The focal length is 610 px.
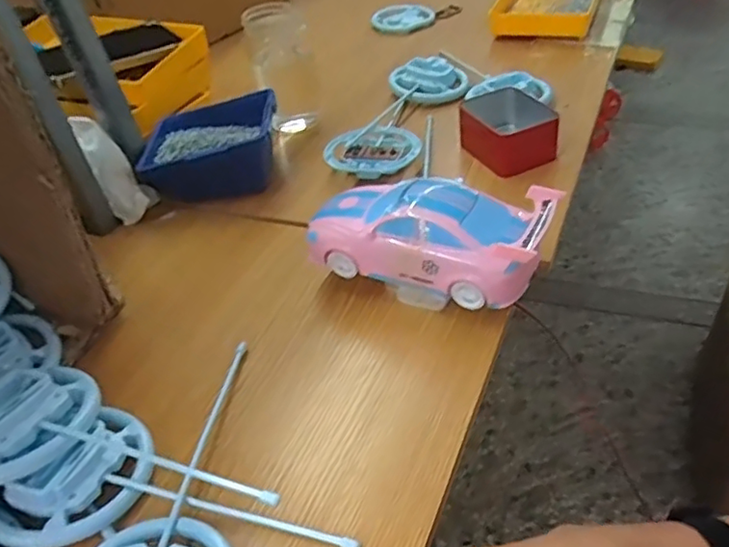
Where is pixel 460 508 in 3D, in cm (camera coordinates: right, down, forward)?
(18.6, 45.1, 113.7)

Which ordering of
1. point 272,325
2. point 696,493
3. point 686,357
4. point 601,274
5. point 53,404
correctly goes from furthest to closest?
point 601,274, point 686,357, point 696,493, point 272,325, point 53,404

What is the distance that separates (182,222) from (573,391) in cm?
95.1

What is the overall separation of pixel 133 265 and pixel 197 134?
0.162m

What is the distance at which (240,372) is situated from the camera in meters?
0.490

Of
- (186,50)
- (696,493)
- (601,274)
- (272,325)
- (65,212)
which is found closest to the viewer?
(65,212)

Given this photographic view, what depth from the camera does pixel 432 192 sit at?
1.523 ft

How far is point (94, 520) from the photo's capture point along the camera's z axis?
15.55 inches

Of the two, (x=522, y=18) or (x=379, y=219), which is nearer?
(x=379, y=219)

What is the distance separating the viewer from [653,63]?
1786 millimetres

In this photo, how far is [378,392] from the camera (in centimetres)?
45.2

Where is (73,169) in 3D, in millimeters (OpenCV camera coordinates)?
(-273, -97, 610)

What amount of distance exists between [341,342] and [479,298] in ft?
0.393

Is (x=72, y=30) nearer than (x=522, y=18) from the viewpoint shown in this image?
Yes

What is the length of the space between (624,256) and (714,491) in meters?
0.653

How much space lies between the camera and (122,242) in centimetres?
65.2

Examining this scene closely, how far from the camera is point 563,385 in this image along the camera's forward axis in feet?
4.244

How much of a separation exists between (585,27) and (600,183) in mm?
880

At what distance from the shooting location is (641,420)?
1198mm

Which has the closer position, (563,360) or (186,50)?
(186,50)

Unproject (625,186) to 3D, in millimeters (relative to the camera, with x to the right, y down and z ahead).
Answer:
(718, -238, 1620)

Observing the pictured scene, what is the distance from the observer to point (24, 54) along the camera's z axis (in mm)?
541

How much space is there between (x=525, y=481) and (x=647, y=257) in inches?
27.60
